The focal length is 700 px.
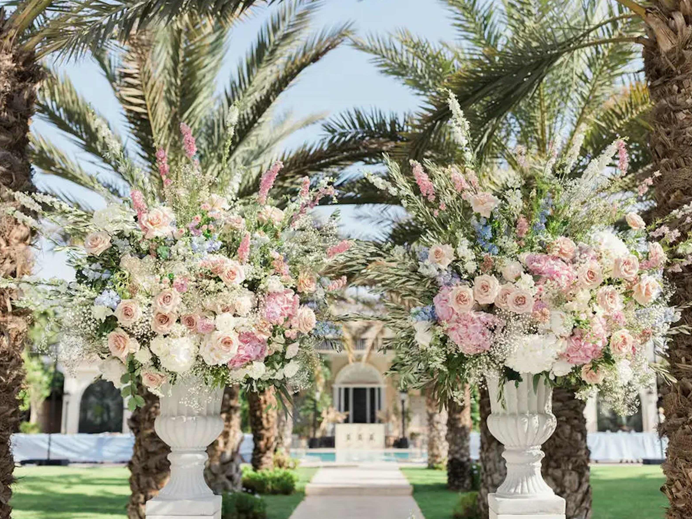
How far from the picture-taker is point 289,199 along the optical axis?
369 centimetres

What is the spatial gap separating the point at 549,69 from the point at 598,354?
137 inches

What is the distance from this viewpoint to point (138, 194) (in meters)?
3.25

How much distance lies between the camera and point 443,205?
136 inches

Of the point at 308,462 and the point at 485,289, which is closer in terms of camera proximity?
the point at 485,289

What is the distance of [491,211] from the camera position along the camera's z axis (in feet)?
10.9

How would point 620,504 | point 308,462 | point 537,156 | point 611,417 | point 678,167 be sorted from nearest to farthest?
point 678,167 → point 537,156 → point 620,504 → point 308,462 → point 611,417

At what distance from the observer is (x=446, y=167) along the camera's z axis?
14.1ft

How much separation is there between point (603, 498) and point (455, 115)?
12995mm

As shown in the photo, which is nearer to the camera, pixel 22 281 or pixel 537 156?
pixel 22 281

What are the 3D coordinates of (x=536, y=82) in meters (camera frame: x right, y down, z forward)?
(1.55, -1.43, 5.68)

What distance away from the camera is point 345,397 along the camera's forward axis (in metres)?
36.2

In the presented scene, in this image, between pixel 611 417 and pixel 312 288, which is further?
pixel 611 417

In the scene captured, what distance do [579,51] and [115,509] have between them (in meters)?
10.7

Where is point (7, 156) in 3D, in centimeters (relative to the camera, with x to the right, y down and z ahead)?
(-187, -57, 391)

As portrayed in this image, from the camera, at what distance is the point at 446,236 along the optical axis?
3.45 meters

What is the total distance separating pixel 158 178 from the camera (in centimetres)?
757

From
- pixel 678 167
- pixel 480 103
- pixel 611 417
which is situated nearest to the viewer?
pixel 678 167

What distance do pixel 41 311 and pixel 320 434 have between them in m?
30.5

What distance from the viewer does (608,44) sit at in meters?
7.71

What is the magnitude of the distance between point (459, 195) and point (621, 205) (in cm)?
79

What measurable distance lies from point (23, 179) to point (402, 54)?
6.21m

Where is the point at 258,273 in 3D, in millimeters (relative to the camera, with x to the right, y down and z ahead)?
(-415, 69, 3336)
